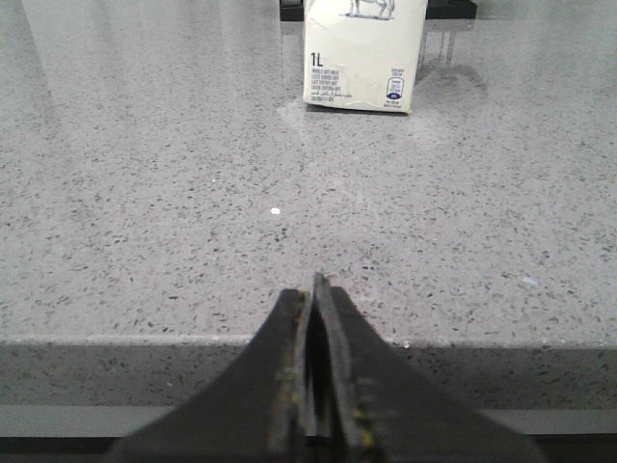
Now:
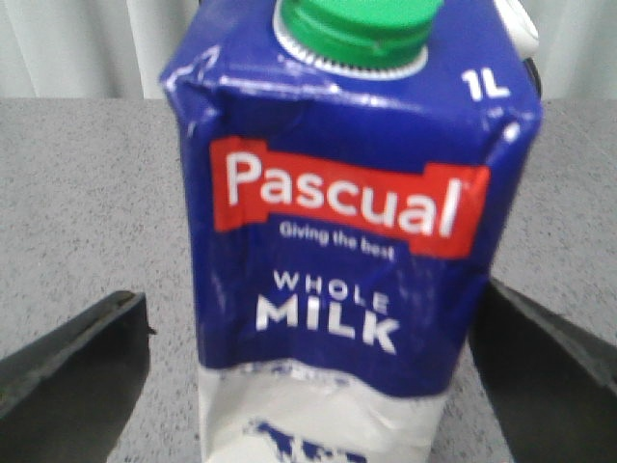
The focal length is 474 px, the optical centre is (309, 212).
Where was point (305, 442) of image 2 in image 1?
out of view
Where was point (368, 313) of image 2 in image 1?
out of view
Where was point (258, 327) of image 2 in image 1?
out of view
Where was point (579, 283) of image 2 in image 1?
[548, 51]
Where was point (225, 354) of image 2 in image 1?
out of view
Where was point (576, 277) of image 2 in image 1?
[546, 49]
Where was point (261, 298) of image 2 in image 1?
out of view
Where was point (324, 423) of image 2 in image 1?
out of view
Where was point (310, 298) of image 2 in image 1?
out of view
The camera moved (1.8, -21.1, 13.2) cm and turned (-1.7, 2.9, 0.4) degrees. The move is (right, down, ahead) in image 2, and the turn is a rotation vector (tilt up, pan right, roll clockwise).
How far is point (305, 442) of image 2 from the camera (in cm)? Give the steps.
Same point in image 1: out of view, so can't triangulate
Depth by eye ≈ 14.1 cm
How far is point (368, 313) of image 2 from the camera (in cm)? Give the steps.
Same point in image 1: out of view, so can't triangulate
Depth by eye ≈ 11.2 cm
